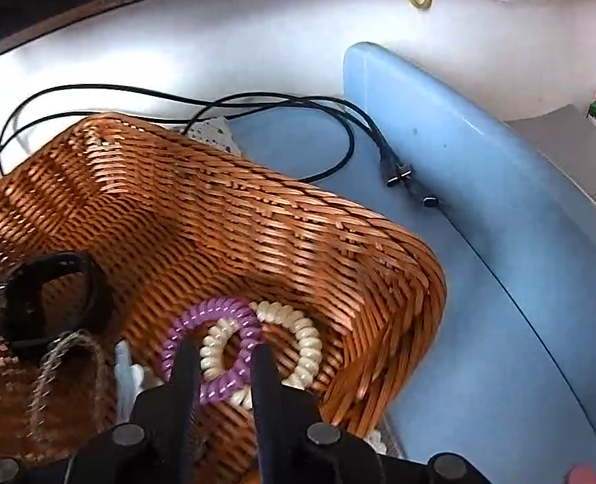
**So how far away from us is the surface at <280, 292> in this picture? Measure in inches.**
Somewhere near 8.7 inches.

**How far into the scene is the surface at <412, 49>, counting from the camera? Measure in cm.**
Roughly 42.6 centimetres from the viewpoint.

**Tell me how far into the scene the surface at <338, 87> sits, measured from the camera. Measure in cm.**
The surface at <338, 87> sits about 42.9 centimetres away.

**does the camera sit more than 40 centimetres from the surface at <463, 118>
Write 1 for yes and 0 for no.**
0

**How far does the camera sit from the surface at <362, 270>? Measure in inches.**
The camera is 7.3 inches from the surface at <362, 270>.

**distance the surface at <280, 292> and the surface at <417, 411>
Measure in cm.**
Roughly 9.6 centimetres.

